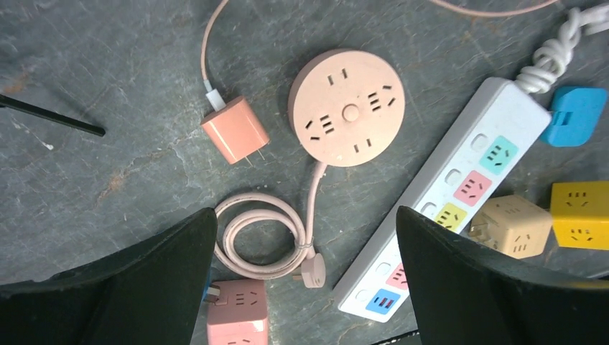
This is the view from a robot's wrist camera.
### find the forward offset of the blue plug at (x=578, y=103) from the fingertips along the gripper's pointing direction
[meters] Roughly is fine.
0.18 metres in the pointing direction.

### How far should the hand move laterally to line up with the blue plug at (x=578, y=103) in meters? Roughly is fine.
0.29 metres to the right, approximately.

